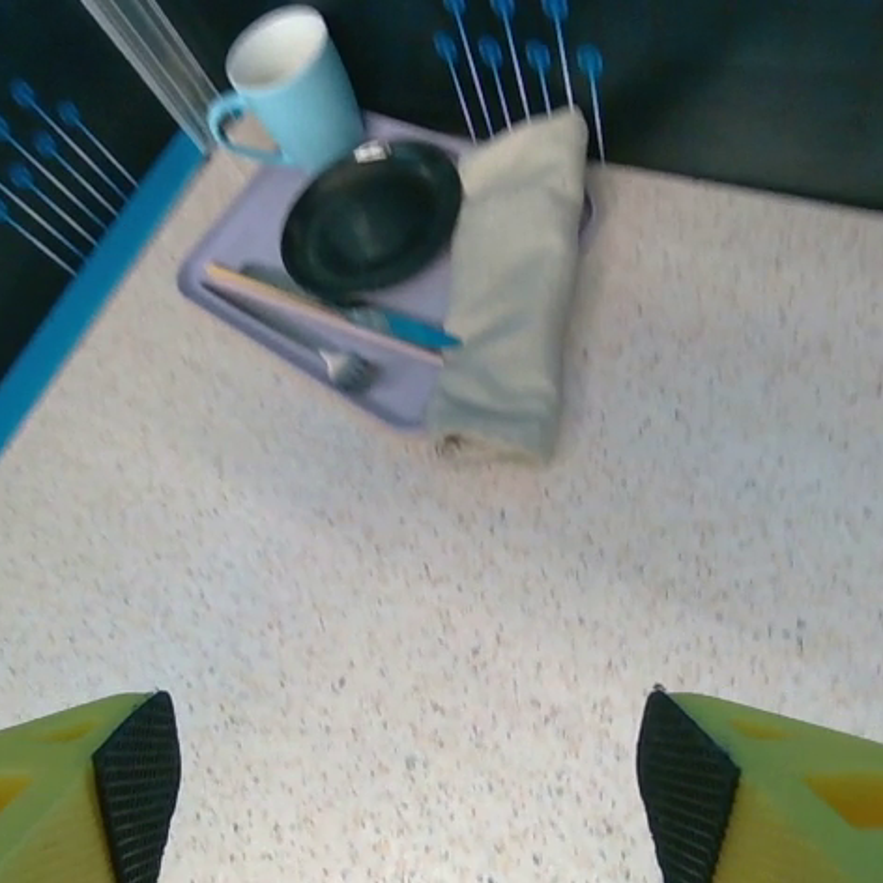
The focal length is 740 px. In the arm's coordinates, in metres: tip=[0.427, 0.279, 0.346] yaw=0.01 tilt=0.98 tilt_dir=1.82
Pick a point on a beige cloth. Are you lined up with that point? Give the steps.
Beige cloth: pixel (515, 247)
Spot straight below the gripper: (623, 805)
Offset right in the image ≈ -0.021 m
Offset up in the image ≈ 0.338 m
Image right, in the arm's axes = (cos(yaw), sin(yaw)) = (cos(0.01), sin(0.01)) = (1.000, 0.010)
Image up, in the arm's axes = (-sin(yaw), cos(yaw)) = (-0.010, 1.000)
Move = offset right × image right + offset up × image up = -0.021 × (1.000, 0.010) + 0.338 × (-0.010, 1.000) = (-0.024, 0.338) m
New position = tip + move = (0.427, 0.279) + (-0.024, 0.338) = (0.403, 0.617) m
Distance to move = √((-0.024)² + 0.338²) = 0.339 m
Lined up (within 0.02 m)? 0.339 ≥ 0.02, so no
